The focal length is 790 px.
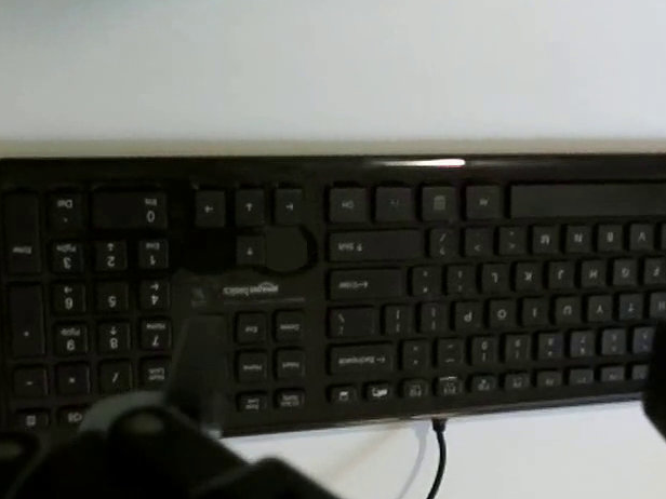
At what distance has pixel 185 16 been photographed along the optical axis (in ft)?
1.193

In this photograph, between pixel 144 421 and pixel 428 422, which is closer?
pixel 144 421

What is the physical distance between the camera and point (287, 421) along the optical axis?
391 millimetres

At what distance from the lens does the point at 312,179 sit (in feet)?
1.258

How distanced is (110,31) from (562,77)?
0.230 meters

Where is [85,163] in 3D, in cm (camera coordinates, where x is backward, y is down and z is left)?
(-35.1, -3.9, 11.1)

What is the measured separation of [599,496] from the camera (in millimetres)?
481

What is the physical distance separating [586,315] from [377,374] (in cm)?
11.8

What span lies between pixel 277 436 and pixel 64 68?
0.695 ft

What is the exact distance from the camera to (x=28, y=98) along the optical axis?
1.148 feet

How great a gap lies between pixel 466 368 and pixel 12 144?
250 mm

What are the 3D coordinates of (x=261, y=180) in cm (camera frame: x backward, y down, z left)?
(-37.7, -3.3, 3.5)

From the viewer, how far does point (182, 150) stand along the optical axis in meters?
0.374

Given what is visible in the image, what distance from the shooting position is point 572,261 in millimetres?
426

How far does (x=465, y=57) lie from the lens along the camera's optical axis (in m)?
0.406

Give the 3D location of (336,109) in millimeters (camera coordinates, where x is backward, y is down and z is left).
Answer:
(-392, -69, -1)

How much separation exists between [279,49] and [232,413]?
177 millimetres

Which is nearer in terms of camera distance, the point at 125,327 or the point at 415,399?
the point at 125,327

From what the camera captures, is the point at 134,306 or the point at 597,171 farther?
the point at 597,171

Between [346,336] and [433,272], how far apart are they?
5.4cm

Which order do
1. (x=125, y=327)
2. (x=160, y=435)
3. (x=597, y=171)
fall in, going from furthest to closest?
(x=597, y=171), (x=125, y=327), (x=160, y=435)

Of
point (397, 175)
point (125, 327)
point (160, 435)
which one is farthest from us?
point (397, 175)

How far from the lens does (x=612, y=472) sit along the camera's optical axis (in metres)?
0.480
